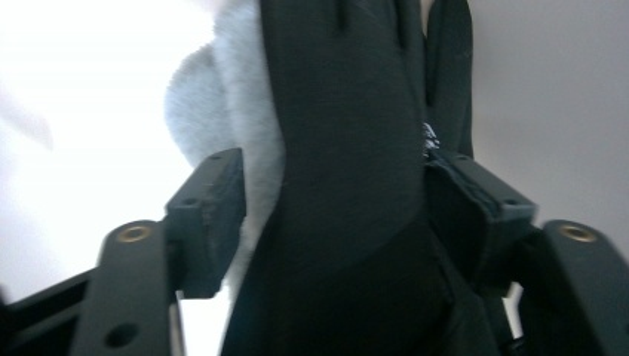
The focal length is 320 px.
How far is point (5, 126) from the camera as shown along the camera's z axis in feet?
0.528

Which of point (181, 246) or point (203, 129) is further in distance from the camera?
point (203, 129)

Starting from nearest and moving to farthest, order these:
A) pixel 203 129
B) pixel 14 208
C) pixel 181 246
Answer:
pixel 181 246, pixel 203 129, pixel 14 208

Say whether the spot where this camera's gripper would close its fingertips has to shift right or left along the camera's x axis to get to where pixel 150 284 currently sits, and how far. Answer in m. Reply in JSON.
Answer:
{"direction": "left", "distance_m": 0.039}

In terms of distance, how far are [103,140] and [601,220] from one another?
298 mm

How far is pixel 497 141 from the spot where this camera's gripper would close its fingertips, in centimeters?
14.1

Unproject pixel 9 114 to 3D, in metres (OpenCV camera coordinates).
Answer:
(-0.154, -0.032, 0.161)

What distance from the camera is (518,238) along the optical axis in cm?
7.5

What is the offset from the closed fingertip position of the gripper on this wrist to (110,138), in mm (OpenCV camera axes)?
(-118, -23, 58)

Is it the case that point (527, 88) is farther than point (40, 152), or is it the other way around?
point (527, 88)

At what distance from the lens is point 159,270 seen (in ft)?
0.199

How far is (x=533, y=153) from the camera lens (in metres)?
0.203

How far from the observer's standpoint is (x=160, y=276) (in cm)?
6.0

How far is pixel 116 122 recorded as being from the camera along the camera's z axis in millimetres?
171

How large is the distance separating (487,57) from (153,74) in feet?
0.674

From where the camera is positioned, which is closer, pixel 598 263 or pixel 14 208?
pixel 598 263

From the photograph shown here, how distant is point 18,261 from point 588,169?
1.078 feet

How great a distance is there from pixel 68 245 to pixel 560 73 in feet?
1.022

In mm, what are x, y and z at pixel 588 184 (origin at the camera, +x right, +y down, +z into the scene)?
(175, 4, 205)

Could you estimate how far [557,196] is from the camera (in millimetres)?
201

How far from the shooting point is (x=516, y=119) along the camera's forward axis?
0.674 feet

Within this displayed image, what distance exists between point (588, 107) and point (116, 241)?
0.274 meters

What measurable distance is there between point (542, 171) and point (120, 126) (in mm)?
250

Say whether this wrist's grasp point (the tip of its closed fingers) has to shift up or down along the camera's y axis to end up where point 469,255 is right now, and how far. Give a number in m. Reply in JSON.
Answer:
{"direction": "down", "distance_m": 0.018}

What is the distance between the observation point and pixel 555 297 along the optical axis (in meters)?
0.061

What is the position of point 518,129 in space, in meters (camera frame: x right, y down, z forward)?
(0.130, -0.031, 0.205)

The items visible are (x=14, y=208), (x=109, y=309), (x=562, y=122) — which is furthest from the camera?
(x=562, y=122)
